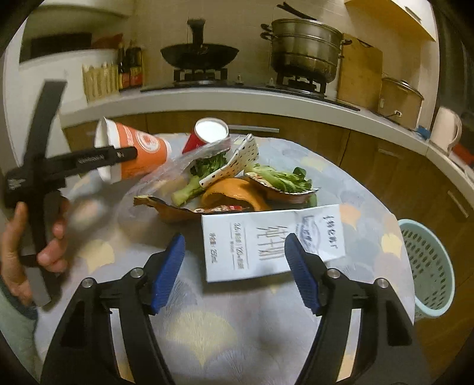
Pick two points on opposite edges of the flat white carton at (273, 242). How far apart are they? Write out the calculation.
Real size ~ 5.3 cm
Edges: (271, 210), (276, 274)
Size in the image = sqrt((276 - 271)**2 + (274 - 210)**2) = 64 px
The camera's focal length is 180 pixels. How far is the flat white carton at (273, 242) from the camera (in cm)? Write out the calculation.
Depth = focal length * real size / size in the image = 180 * 5.3 / 64 = 14.9 cm
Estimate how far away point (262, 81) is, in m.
0.855
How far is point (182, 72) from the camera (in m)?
0.616
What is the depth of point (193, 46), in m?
0.428
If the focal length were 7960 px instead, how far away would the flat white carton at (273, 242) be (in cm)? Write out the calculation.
Depth = focal length * real size / size in the image = 7960 * 5.3 / 64 = 659.2 cm
